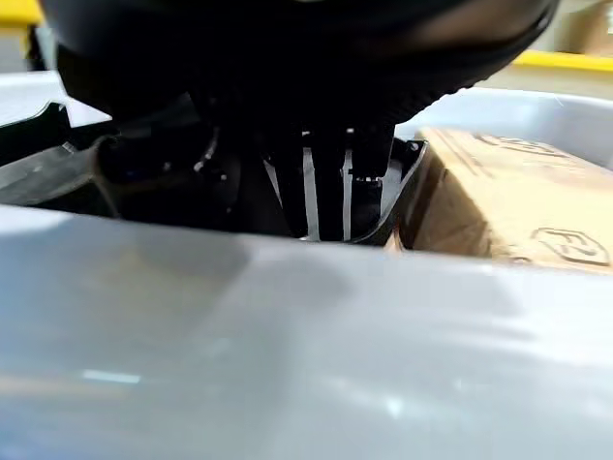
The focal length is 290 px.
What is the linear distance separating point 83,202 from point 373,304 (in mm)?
131

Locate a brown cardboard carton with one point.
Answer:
(509, 204)

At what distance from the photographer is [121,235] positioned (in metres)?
0.051

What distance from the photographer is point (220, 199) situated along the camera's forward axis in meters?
0.062

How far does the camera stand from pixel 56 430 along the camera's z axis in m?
0.059

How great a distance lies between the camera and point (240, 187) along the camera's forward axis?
0.209ft

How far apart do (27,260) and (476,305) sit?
0.276 feet

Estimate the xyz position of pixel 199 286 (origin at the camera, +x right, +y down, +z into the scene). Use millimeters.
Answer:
(-17, 9, 45)

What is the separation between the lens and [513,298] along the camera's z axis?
0.062 m

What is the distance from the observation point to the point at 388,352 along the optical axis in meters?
0.055

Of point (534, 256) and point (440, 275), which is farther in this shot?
point (534, 256)

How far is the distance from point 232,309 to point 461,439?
0.045 meters

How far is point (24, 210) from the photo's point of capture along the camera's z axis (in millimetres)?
66

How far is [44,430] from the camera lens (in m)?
0.059

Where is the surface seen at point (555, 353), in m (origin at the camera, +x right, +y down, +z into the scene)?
(0.046, 0.023, 0.053)

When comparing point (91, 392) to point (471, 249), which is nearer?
point (91, 392)

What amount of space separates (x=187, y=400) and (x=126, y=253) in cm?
2.6
